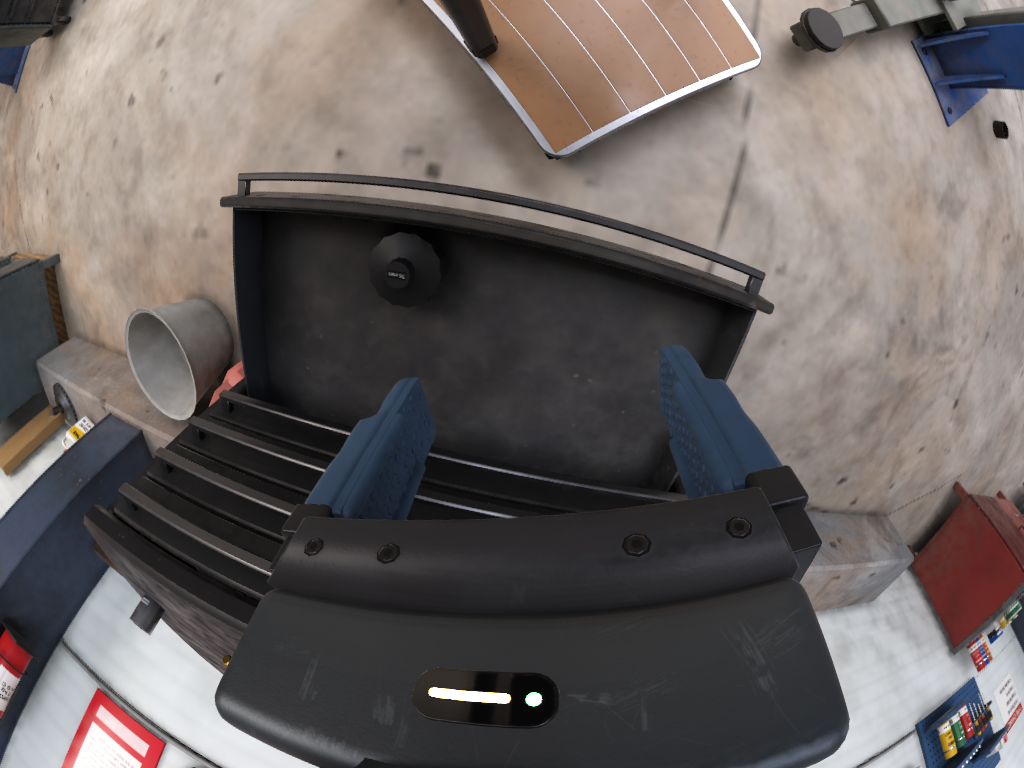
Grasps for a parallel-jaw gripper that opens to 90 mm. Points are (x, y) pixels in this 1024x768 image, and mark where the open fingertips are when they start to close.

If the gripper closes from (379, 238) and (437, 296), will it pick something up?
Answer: Yes

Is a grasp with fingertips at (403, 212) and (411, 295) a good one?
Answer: No

